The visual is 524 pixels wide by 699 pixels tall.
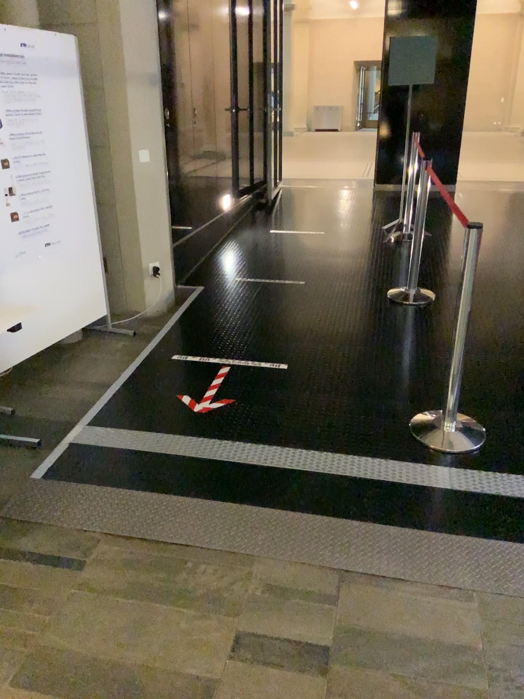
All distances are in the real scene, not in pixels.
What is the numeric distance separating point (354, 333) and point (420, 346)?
495 mm

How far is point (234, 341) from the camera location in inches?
152

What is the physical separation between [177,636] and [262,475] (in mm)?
862

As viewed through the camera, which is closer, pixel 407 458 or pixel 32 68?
pixel 407 458

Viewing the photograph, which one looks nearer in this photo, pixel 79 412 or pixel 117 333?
pixel 79 412

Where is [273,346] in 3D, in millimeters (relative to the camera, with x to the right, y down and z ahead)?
(78, 32, 3771)

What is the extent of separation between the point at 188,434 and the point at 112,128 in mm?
2403

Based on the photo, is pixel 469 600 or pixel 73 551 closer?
pixel 469 600

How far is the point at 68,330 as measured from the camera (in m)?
3.87

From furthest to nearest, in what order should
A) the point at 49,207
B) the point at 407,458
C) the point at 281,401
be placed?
the point at 49,207, the point at 281,401, the point at 407,458

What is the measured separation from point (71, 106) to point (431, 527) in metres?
3.15

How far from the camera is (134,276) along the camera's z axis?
4414 millimetres

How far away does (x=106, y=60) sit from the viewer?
3887 mm

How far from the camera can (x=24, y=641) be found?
5.92 ft

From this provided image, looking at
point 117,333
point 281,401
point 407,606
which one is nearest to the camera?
point 407,606

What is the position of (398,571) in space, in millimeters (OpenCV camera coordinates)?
(488, 811, 2055)

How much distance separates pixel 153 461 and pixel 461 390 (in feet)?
5.52

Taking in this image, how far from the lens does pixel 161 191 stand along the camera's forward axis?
4.34 metres

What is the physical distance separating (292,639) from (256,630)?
0.37ft

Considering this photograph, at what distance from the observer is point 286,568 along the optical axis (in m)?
2.07

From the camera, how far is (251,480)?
2.53 meters

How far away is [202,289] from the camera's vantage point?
4773 millimetres

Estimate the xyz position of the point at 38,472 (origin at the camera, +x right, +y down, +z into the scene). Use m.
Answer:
(-1.00, 0.59, 2.61)
